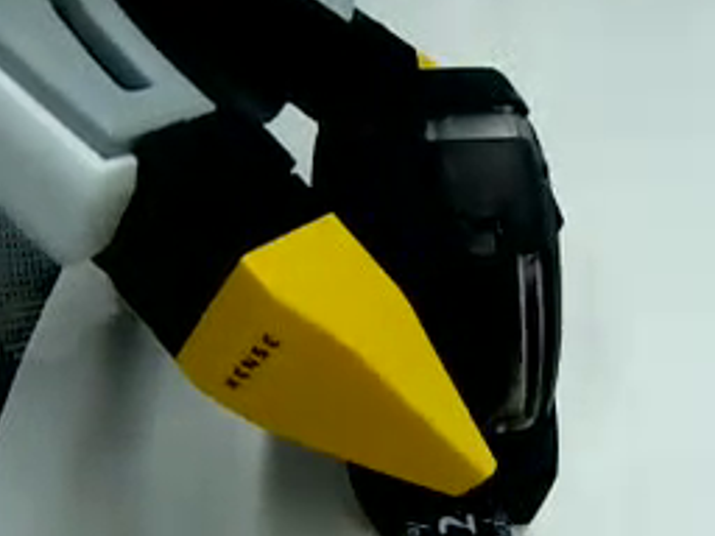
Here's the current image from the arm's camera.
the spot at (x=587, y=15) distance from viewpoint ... 0.35 metres
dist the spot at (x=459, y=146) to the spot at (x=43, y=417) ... 0.16 metres
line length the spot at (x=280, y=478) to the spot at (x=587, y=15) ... 0.35 metres
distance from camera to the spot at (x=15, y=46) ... 0.07 metres
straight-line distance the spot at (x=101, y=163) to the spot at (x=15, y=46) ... 0.02 metres
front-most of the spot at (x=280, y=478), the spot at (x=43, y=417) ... the spot at (x=280, y=478)
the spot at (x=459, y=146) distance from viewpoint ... 0.10 metres
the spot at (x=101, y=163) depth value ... 0.07 metres
